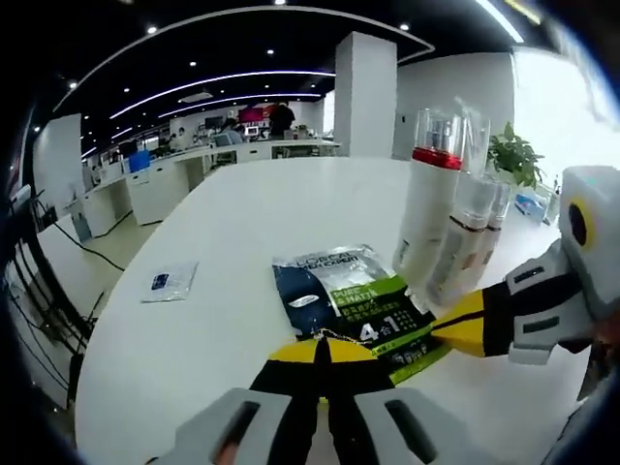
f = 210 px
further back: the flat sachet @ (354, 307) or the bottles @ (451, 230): The flat sachet.
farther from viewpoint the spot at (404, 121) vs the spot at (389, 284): The spot at (404, 121).
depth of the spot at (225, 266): 208 millimetres.
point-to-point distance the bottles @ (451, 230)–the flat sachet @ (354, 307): 101 millimetres.
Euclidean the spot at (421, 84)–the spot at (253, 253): 3646 millimetres.
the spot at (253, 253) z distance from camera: 233 millimetres.
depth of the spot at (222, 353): 122 millimetres.
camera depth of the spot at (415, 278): 178 millimetres.
